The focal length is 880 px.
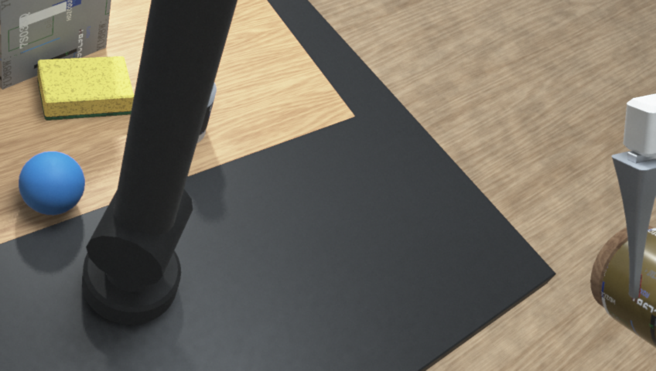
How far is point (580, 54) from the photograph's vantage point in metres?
2.487

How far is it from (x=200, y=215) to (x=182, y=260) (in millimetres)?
63

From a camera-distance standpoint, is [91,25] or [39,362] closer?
[39,362]

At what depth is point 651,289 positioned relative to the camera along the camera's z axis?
2.208ft

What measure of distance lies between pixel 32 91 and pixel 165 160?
0.398 metres

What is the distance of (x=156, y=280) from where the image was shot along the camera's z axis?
0.820m

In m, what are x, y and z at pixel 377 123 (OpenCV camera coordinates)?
(0.065, -0.081, 1.150)

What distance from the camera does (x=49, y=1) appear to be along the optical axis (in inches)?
37.83

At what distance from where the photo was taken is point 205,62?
621mm

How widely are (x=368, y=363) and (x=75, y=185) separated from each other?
36.0 cm

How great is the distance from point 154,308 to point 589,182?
5.127 feet

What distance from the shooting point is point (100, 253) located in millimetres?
809

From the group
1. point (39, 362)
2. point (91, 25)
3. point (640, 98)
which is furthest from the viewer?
point (91, 25)

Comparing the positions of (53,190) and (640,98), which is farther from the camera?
(53,190)

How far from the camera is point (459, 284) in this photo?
1.036 metres

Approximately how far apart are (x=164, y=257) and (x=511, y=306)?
17.60 inches

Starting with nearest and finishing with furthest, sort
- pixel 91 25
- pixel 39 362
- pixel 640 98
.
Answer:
pixel 640 98 < pixel 39 362 < pixel 91 25

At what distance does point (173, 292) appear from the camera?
89.3 centimetres

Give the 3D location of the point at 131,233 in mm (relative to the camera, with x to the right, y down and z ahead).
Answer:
(-175, 42, 787)

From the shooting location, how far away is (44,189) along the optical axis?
0.893 m

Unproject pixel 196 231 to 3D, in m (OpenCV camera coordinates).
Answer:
(-0.145, 0.051, 0.979)

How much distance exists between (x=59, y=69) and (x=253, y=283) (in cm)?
33.4

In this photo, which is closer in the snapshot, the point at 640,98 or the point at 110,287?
the point at 640,98
